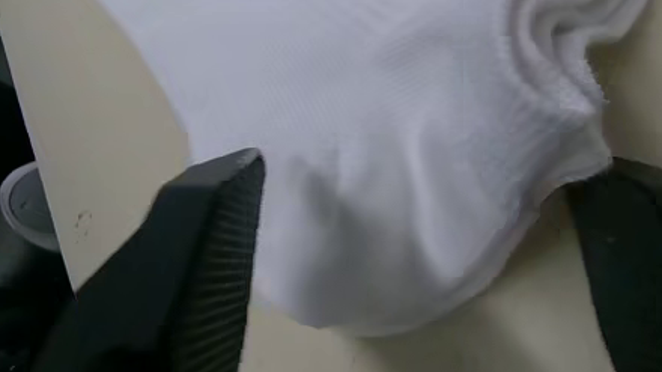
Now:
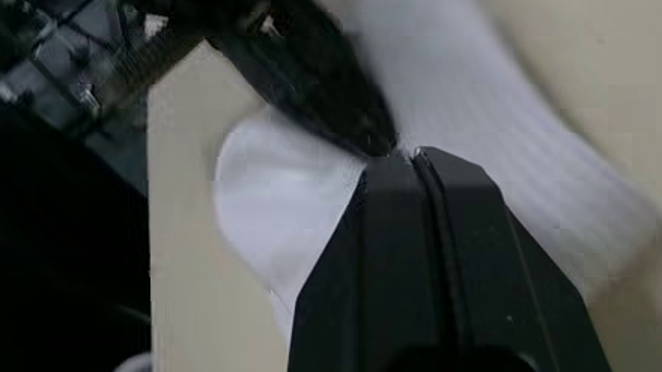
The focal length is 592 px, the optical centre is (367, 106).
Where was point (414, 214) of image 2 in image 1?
on the gripper
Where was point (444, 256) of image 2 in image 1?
on the gripper
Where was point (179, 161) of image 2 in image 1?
out of view
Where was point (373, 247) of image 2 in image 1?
on the gripper
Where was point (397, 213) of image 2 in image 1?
on the gripper
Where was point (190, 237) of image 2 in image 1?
out of view
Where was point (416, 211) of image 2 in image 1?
on the gripper
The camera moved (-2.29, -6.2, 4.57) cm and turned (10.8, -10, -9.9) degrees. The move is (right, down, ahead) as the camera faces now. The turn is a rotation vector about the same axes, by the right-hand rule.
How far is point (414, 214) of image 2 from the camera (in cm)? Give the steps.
In image 1: it moves with the camera, so can't triangulate
Depth ~ 7.0 cm
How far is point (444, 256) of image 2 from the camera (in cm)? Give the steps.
In image 1: it moves with the camera, so can't triangulate
Depth ~ 6.6 cm
